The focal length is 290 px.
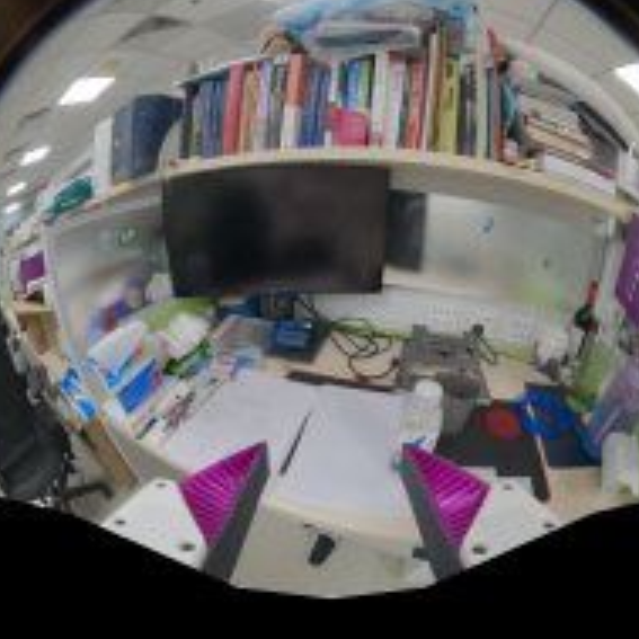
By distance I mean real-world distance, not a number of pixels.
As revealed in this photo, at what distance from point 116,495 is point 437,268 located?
75.40 inches

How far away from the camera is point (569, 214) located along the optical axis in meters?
0.519

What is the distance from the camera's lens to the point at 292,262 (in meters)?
0.714

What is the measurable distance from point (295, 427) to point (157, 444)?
280mm

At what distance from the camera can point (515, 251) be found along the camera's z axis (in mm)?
644

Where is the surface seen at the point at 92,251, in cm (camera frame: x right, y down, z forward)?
(-70.8, -21.6, 69.2)

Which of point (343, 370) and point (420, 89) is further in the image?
point (343, 370)

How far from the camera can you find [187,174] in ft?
2.097

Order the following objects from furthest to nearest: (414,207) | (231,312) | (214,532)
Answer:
(231,312)
(414,207)
(214,532)

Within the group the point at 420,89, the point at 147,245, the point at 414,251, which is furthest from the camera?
the point at 147,245

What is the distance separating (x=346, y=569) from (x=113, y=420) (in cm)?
109.5

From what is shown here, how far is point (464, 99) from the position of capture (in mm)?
416

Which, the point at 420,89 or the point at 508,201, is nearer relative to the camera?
the point at 420,89

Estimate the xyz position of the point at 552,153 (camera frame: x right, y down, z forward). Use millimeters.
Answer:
(468, -348, 373)

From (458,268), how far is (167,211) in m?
0.775

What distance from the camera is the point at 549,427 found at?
1.504 feet

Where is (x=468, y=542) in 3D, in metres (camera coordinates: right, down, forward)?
(0.041, 0.063, 0.056)

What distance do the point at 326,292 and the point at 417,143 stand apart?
42.7 cm

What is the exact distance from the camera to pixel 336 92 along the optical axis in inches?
19.77

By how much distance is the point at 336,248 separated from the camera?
69.9 centimetres

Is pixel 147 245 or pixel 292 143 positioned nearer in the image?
pixel 292 143

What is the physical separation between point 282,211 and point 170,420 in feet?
1.713

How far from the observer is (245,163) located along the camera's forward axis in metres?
0.583
